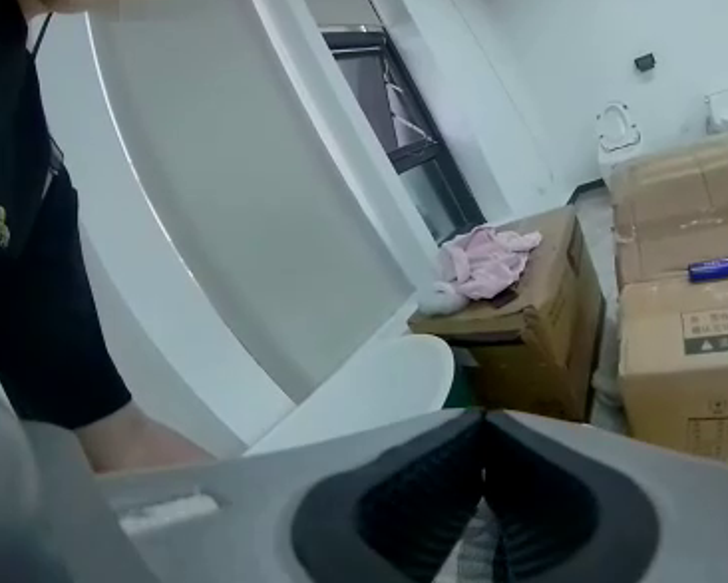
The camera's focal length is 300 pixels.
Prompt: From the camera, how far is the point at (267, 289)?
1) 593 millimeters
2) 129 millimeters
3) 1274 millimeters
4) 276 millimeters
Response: 3)

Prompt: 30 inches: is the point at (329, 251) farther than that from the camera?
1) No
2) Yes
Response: 2)

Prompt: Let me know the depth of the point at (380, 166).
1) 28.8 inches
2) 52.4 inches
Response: 2)

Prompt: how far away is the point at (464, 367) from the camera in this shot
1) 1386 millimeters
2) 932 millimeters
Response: 2)

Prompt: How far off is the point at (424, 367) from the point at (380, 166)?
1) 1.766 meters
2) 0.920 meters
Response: 2)

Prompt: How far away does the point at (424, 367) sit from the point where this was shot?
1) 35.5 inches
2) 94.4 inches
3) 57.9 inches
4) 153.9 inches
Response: 1)

